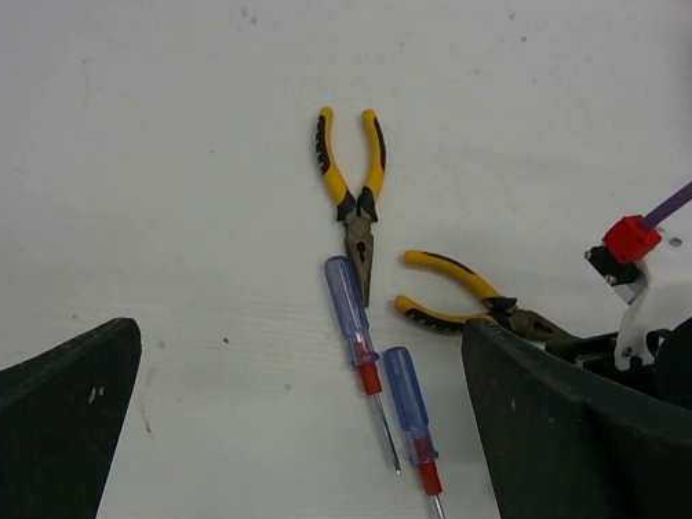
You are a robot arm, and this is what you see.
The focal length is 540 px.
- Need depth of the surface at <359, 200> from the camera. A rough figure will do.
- 42 centimetres
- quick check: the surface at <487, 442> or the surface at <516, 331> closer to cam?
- the surface at <487, 442>
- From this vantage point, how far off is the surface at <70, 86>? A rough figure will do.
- 40 centimetres
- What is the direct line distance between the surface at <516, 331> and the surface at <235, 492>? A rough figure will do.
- 24 centimetres
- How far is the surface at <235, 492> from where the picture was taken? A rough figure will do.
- 34 centimetres
